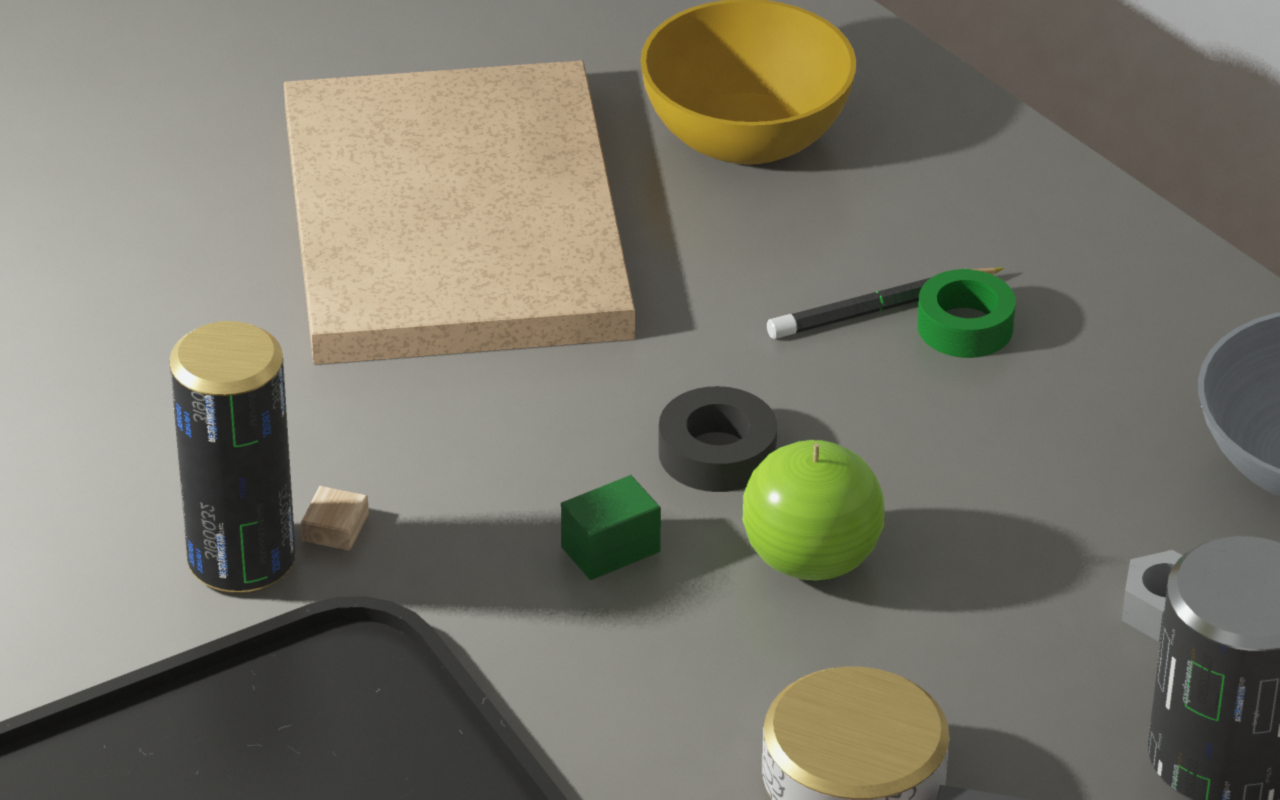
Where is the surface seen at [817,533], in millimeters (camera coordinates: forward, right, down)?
(1962, 85, 64)

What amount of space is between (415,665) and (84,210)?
40.4cm

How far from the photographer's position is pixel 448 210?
219.1 cm

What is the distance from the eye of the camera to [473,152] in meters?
2.23

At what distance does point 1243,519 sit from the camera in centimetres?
204.0

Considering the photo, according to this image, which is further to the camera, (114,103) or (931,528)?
(114,103)

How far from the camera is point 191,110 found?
2293 mm

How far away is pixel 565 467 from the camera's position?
2.07m

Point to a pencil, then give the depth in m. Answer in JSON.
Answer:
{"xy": [849, 308], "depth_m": 2.150}

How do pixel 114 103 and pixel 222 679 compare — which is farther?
pixel 114 103

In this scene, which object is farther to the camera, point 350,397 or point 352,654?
point 350,397

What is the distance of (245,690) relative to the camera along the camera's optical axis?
1.94 metres

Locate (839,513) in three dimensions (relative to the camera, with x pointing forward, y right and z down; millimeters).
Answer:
(1963, 95, 54)

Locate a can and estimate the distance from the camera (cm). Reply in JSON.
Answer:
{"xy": [854, 738], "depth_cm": 187.2}

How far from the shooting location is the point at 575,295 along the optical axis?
213.7 centimetres

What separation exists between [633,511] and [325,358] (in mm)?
218

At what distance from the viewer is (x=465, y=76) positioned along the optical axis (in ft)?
7.49

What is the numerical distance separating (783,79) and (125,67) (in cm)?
37.3

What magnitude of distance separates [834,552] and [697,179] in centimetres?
34.6
